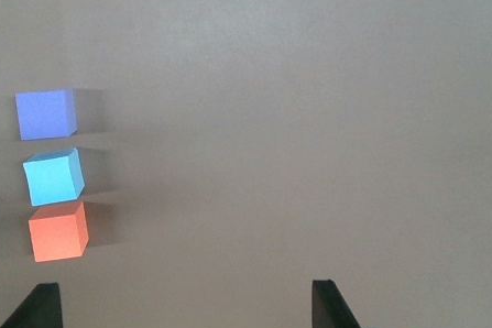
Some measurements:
Question: How much reach is still needed along the approach axis to get level with the blue block at x=54, y=173? A rough figure will do.
Answer: Around 388 millimeters to go.

Question: Which direction, left or right, aligns the end effector with the blue block at x=54, y=173?
Answer: My answer: left.

